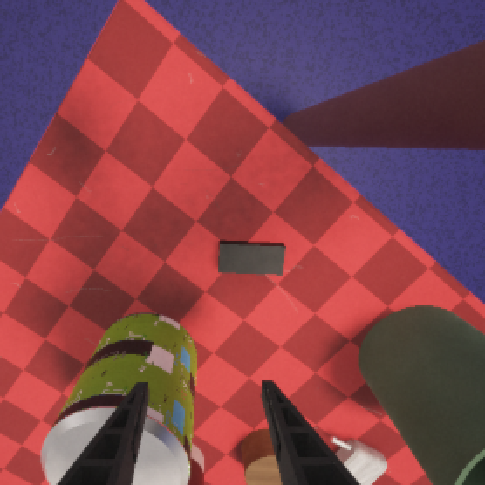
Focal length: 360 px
From the jaws, how far left or right is the cylinder at (260, 463) (cm)?
4.4 centimetres right
Check whether the end effector's approach axis comes within 4 centimetres of the can at (168, 419).
yes
Guess how far the can at (168, 419) is from the lens. Use cm.
approx. 17.5 centimetres
camera view, up or down, to get the fingers pointed at the block
up
